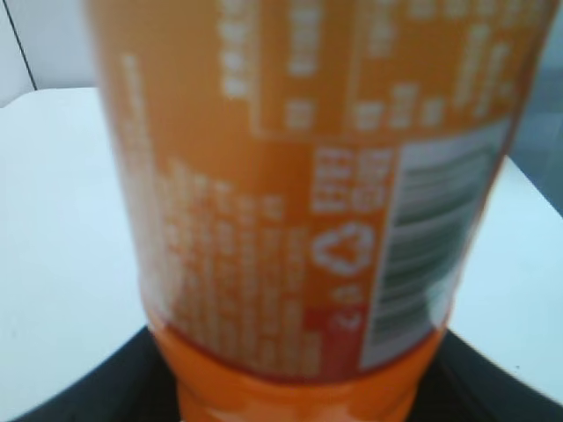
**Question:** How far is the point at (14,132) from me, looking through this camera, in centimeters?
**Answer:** 50.2cm

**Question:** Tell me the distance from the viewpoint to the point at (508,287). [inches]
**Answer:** 10.6in

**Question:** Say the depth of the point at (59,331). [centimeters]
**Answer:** 25.7cm

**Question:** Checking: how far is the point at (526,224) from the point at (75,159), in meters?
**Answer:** 0.410m

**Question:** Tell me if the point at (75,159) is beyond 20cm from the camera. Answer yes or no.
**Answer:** Yes

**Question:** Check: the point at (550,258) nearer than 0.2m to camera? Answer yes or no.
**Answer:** No

